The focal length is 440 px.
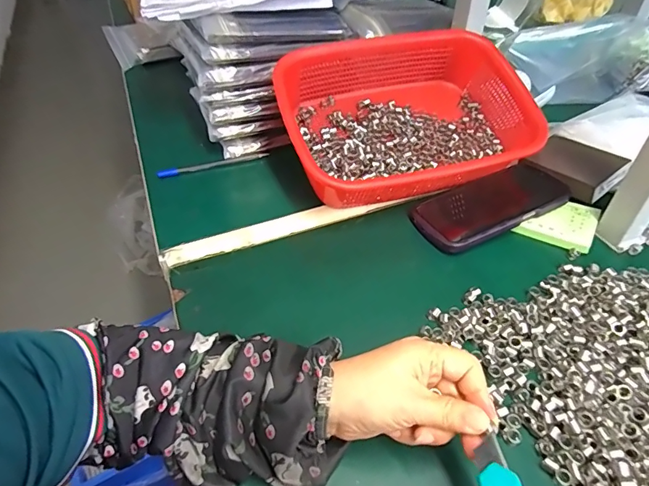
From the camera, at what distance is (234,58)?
531 millimetres

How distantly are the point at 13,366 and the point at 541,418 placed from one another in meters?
0.352

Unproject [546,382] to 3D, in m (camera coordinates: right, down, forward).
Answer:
(0.174, 0.109, 0.344)

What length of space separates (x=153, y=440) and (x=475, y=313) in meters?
0.274

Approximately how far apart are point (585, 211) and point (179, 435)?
17.95 inches

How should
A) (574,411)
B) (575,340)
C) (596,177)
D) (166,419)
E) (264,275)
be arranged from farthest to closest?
(596,177) > (264,275) > (575,340) > (574,411) > (166,419)

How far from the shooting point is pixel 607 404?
1.063 ft

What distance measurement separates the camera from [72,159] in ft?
6.338

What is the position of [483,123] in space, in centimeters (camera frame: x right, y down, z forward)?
(20.8, -15.7, 57.7)

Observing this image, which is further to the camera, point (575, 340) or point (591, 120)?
point (591, 120)

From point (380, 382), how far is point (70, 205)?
6.242 feet

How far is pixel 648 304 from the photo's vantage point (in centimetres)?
37.9

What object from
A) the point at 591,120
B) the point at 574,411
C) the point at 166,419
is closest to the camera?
the point at 166,419

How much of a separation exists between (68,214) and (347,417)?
73.71 inches

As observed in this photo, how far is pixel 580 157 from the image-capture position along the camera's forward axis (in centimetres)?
52.2

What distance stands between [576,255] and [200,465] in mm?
396

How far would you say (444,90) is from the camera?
606 mm

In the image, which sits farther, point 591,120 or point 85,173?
point 85,173

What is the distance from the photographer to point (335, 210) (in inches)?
19.73

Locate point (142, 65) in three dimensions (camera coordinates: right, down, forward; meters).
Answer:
(-0.351, -0.342, 0.847)

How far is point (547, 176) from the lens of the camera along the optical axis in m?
0.514

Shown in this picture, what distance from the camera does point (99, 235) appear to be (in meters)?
1.649

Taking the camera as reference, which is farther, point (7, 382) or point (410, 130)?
point (410, 130)
